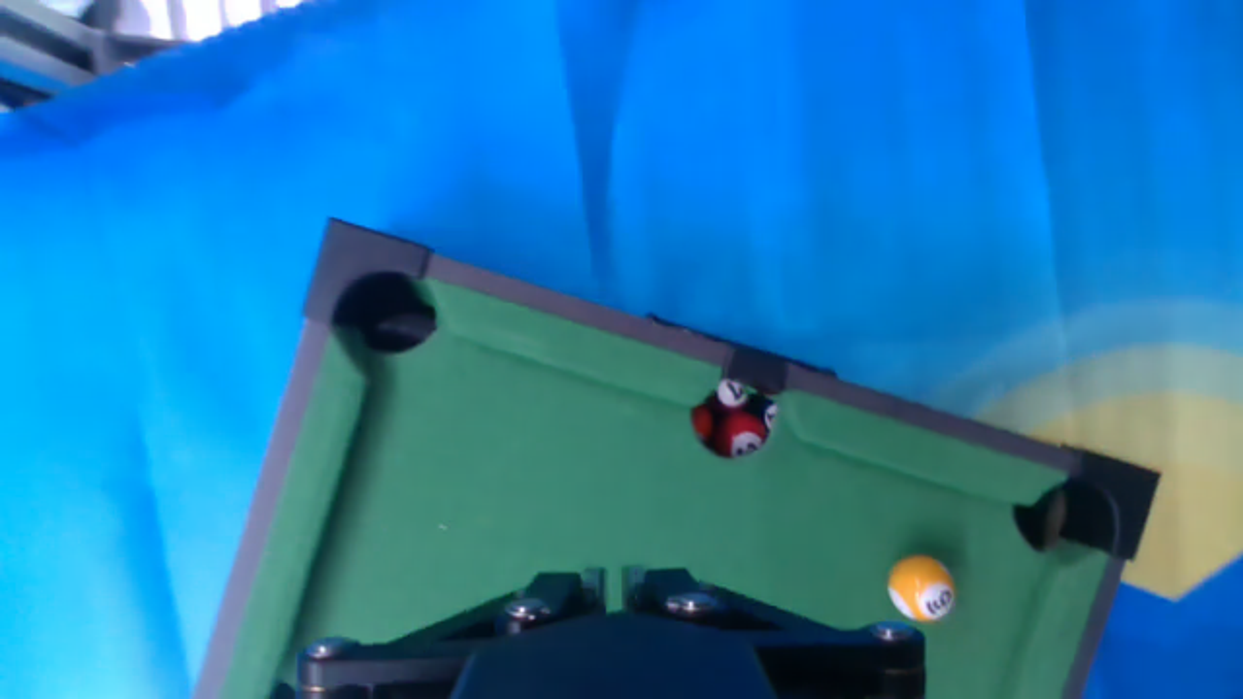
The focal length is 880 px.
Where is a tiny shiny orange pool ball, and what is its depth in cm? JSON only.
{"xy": [921, 591], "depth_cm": 35.0}
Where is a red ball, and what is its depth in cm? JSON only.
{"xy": [740, 435], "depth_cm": 39.0}
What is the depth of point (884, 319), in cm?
42.3
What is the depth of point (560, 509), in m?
0.361
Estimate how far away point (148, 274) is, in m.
0.394
